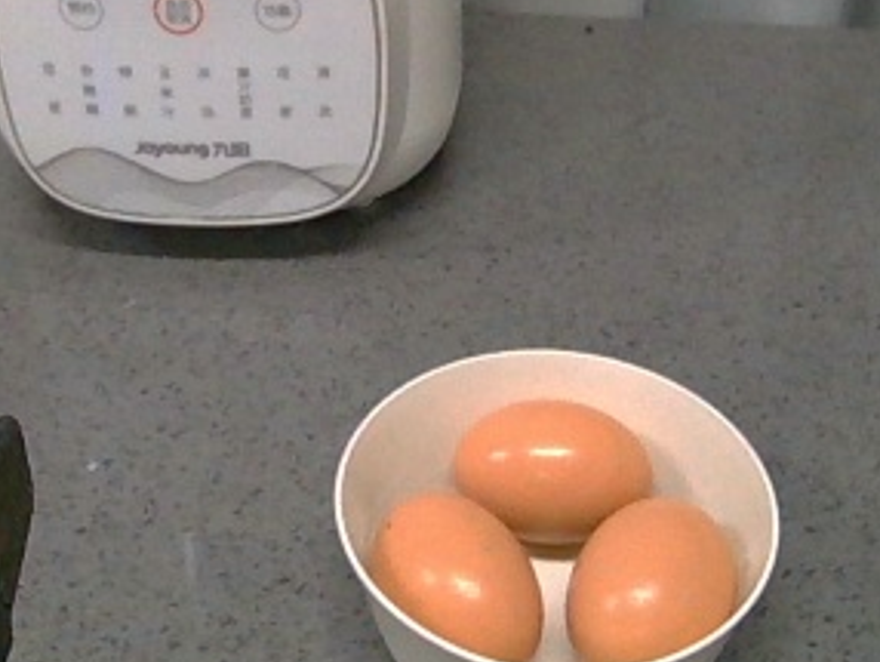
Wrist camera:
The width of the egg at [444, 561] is 0.033 m.
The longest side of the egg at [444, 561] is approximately 0.048 m.
